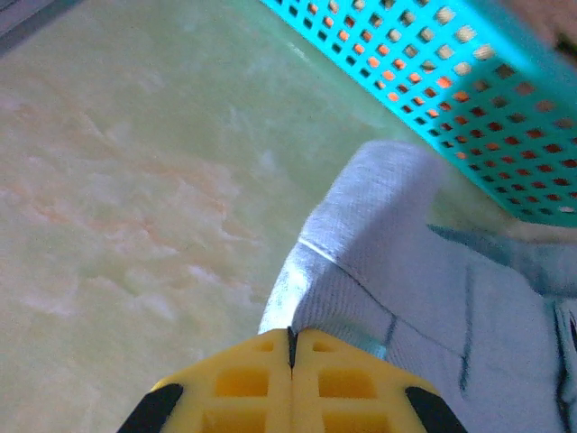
Operator: Camera-to-pixel (265, 244) range? No need to be exact.
Robot: 19cm
Operator: How far into the scene is pixel (38, 419), counting from the camera? No need to be exact.
Robot: 15cm
Operator: How much distance separates the camera from pixel (490, 372)? No need to be exact.
Robot: 19cm
Operator: Say the depth of pixel (459, 244). No need to be exact.
Robot: 21cm
Operator: Say how far pixel (490, 372) is from pixel (193, 213). No need to be exact.
Robot: 18cm
Operator: How far back from the lens is pixel (549, 210)? No need to be exact.
Robot: 19cm
Operator: Report the depth value at pixel (193, 213). No need to be exact.
Robot: 18cm
